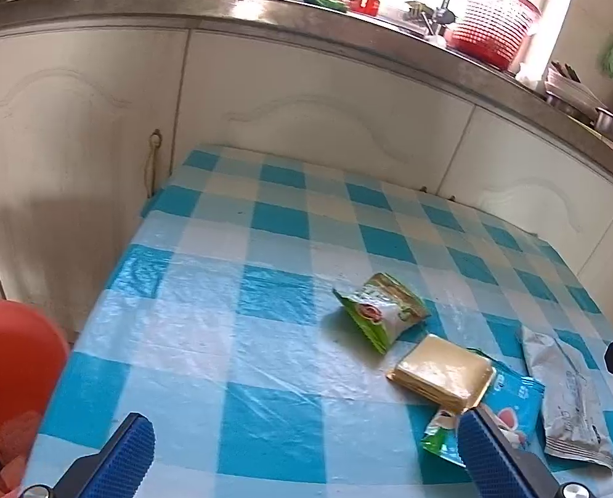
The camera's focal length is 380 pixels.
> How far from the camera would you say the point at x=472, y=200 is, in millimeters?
575mm
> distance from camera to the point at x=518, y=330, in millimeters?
323mm
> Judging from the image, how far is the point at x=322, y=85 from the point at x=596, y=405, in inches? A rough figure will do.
19in
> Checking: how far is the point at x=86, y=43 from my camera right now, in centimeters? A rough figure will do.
41cm
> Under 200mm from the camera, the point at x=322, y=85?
no
